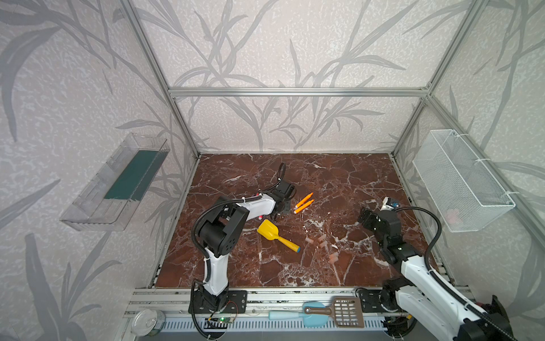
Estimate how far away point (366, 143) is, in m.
1.243
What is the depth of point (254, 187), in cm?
108.4
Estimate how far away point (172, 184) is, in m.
1.043
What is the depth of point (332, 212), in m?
0.994
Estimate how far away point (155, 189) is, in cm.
91.8
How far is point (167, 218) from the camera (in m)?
0.995
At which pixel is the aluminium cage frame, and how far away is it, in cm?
(195, 150), 123.5 cm
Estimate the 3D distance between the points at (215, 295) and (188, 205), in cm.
51.0
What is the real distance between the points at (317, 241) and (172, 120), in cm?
90.4
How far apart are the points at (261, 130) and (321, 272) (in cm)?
76.7
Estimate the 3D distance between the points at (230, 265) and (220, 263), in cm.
29.1
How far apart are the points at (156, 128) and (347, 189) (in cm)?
94.0
